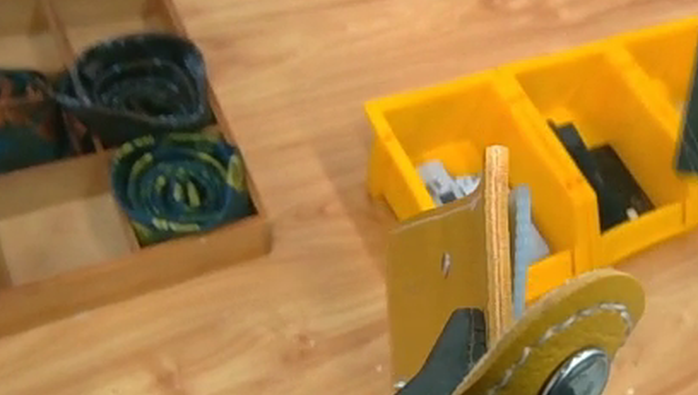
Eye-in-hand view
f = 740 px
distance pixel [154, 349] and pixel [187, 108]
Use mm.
174 mm
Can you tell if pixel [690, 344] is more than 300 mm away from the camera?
Yes
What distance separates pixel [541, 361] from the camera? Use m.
0.084 m
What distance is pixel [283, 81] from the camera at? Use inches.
26.6 in
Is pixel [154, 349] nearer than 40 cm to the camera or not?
No
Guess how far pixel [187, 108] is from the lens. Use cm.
57.9 cm
